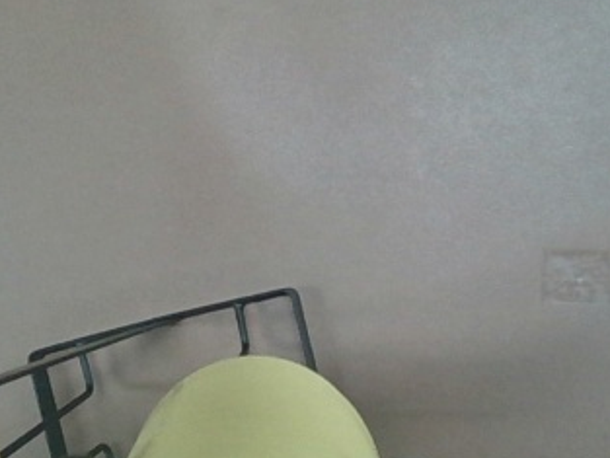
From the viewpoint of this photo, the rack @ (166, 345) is 357 mm away.
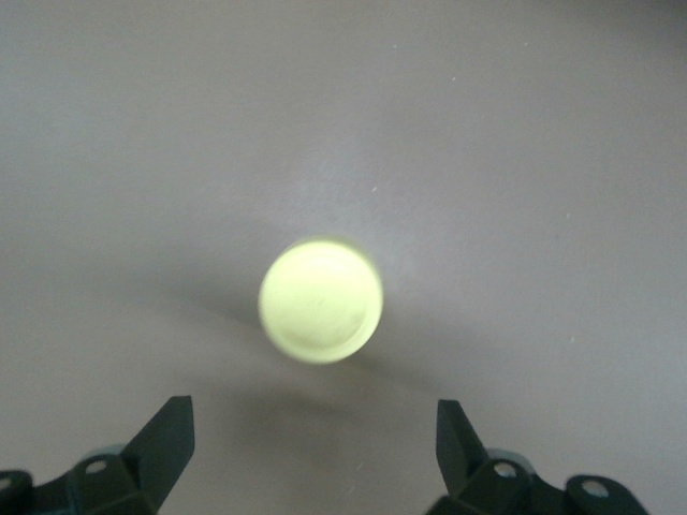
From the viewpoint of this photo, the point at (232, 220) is 273 mm away.
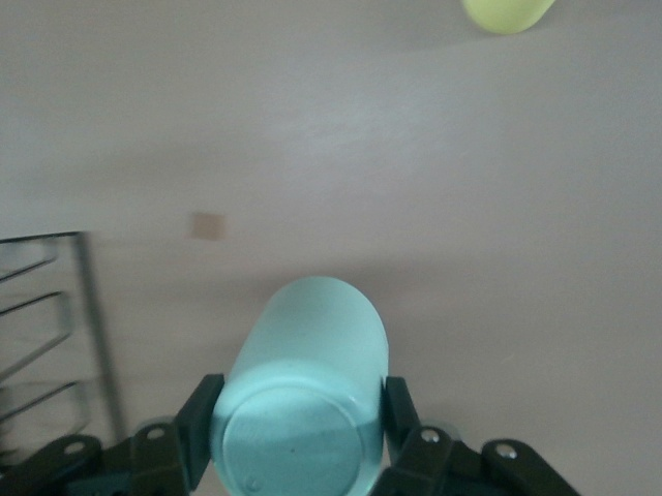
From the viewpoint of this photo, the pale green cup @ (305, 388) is 121 mm away.
